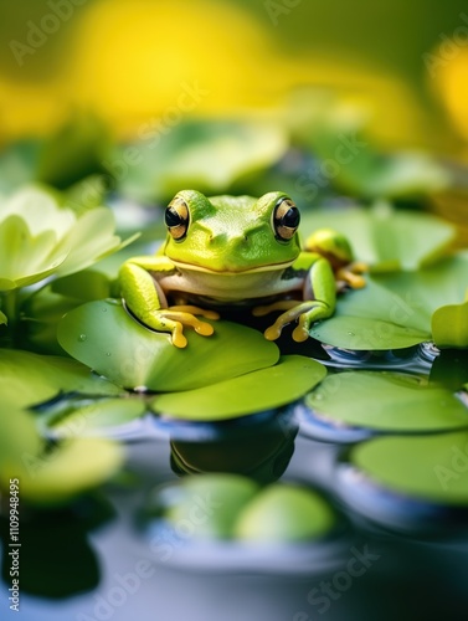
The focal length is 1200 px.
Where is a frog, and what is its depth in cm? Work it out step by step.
Location: (236, 267)
Opposite edges: (119, 275), (360, 267)
Apparent size = √((360 - 119)² + (275 - 267)²) = 241 px
True size ≈ 3.7 cm
Depth = focal length · true size / apparent size = 1200 · 3.7 / 241 = 18.4 cm
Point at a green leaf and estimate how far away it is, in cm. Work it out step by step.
Location: (157, 350)
Opposite edges: (57, 335), (273, 363)
Apparent size = √((273 - 57)² + (363 - 335)²) = 218 px
True size ≈ 3.2 cm
Depth = focal length · true size / apparent size = 1200 · 3.2 / 218 = 17.6 cm
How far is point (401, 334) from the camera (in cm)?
18.4
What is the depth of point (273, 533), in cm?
14.4
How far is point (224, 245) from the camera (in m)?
0.176
